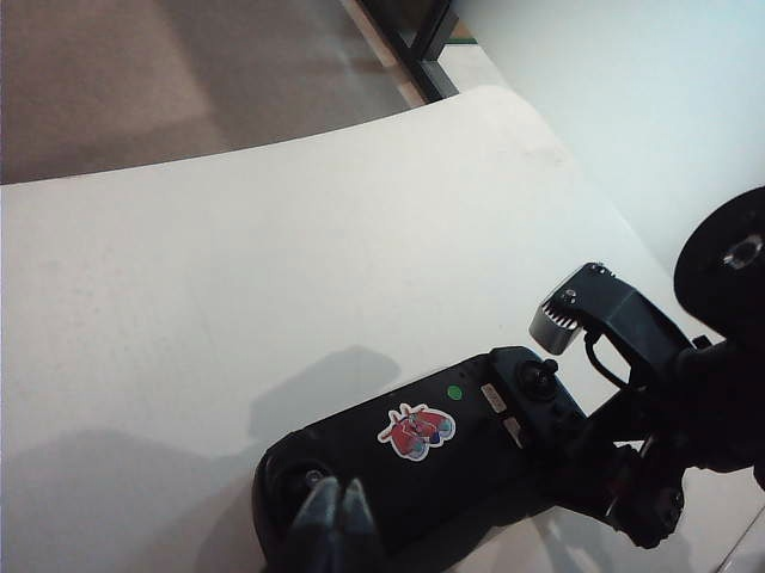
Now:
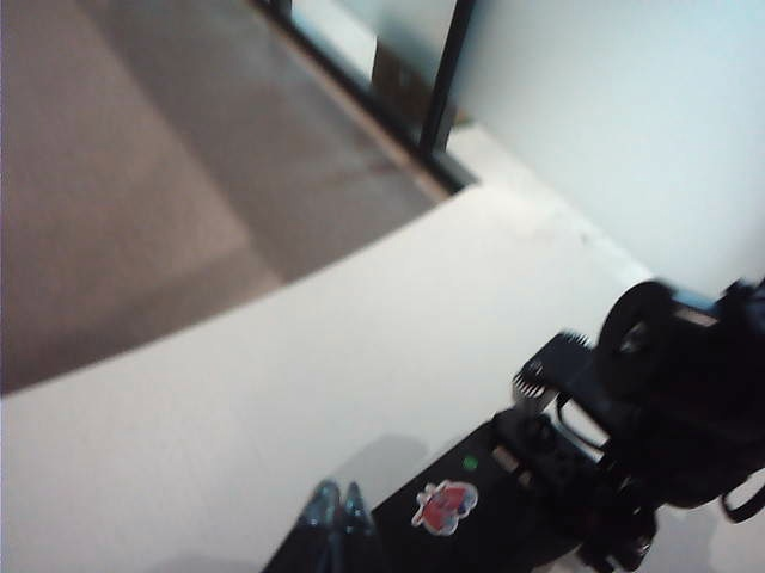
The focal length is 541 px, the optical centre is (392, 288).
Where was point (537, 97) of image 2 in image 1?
[548, 22]
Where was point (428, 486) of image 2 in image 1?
[403, 405]
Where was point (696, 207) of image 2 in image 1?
[679, 174]
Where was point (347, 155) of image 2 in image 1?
[330, 43]
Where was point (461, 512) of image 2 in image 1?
[434, 442]
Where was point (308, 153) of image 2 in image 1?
[288, 30]
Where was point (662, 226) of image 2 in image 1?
[641, 188]
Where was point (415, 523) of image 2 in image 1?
[381, 439]
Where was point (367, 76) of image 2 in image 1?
out of view
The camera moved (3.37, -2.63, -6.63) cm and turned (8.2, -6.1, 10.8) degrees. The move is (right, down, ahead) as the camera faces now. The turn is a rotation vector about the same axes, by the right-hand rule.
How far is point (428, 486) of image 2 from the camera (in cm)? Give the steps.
Same point in image 1: (403, 405)
Lens distortion: small
Without the rotation = (403, 405) rotated by (-8.2, 6.1, -10.8) degrees = (493, 480)
Shift in x = 493 - 428 = 65 px
Pixels from centre = 493 - 392 = 101 px
Depth = (focal length · move right - pixels from centre · move ahead) / shift = (541 · 3.37 - 101 · (-6.63)) / 65 = (1823.17 - (-669.63)) / 65 = 2492.8 / 65 = 38.4 cm
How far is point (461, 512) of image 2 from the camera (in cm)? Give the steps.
Same point in image 1: (434, 442)
Lens distortion: small
Without the rotation = (434, 442) rotated by (-8.2, 6.1, -10.8) degrees = (534, 516)
Shift in x = 534 - 461 = 73 px
Pixels from centre = 534 - 392 = 142 px
Depth = (focal length · move right - pixels from centre · move ahead) / shift = (541 · 3.37 - 142 · (-6.63)) / 73 = (1823.17 - (-941.46)) / 73 = 2764.63 / 73 = 37.9 cm
